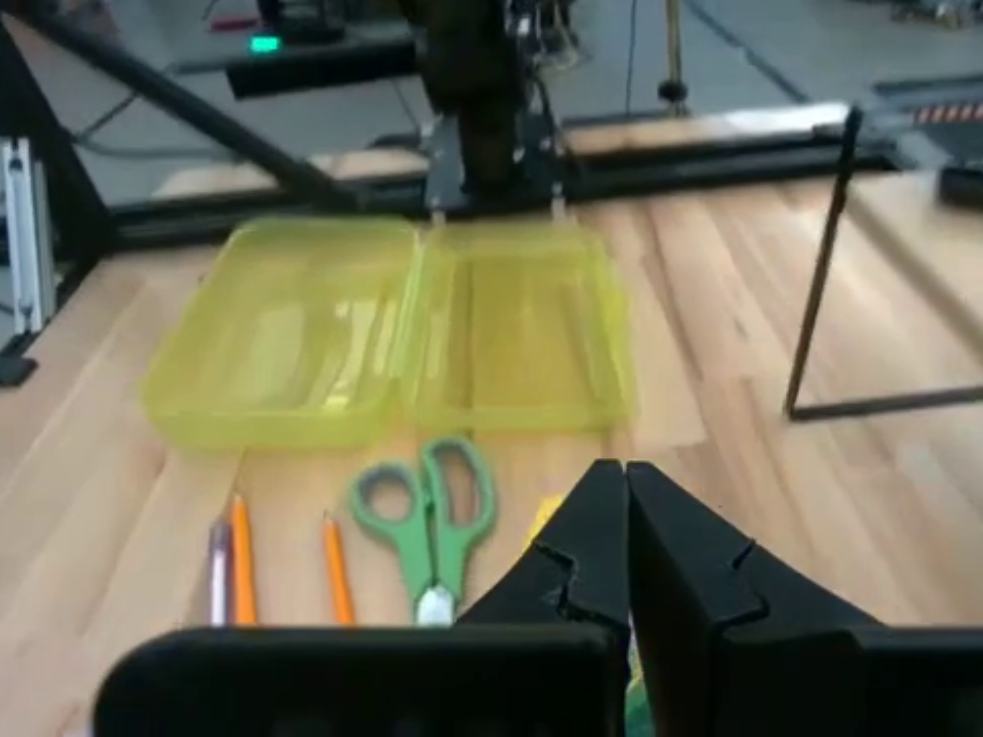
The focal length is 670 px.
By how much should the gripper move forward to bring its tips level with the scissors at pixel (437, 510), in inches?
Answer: 8 in
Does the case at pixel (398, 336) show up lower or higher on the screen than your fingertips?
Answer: Higher
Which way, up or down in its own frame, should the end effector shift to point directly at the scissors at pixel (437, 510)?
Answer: Down
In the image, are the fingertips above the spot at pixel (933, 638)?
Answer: Yes
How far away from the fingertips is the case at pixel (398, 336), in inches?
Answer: 14 in
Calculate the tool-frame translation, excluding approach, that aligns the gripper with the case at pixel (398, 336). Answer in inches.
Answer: Left: 5 in and down: 3 in
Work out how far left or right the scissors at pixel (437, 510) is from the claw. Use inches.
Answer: Left: 3 in
